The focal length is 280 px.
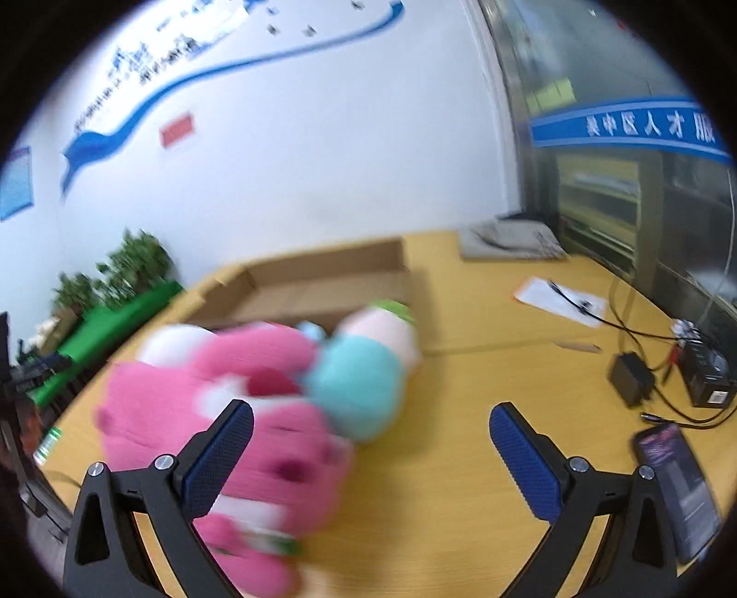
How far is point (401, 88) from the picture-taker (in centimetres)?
79.0

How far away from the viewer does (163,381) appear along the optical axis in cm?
21.6

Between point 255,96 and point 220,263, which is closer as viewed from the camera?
point 255,96

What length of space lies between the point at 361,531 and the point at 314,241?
1092 mm

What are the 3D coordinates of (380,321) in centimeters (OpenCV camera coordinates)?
(1.0, 0.5, 30.4)

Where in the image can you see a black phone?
[677, 488]

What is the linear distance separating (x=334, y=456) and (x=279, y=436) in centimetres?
4.5

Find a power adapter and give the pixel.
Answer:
[629,377]

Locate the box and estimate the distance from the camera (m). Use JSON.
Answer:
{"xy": [323, 285], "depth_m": 0.685}

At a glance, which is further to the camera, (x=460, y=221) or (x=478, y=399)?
(x=460, y=221)

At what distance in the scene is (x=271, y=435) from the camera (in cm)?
15.6

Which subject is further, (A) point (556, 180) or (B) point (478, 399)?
(A) point (556, 180)

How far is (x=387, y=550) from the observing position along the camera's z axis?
0.167 metres

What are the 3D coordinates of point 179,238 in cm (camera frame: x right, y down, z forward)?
(-96.3, -39.8, 115.8)

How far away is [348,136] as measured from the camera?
2.977 ft

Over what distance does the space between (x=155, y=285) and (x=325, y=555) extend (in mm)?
1557

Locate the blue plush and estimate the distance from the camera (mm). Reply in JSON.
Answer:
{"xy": [359, 387], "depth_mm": 228}

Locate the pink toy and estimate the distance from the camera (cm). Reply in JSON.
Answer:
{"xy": [165, 410], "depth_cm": 19.1}

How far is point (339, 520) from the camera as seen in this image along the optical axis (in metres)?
0.197

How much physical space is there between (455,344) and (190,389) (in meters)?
0.344

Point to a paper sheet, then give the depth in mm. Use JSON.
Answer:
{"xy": [560, 301], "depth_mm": 436}

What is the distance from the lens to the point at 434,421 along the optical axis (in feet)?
0.939

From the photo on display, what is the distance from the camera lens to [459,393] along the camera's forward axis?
1.035ft
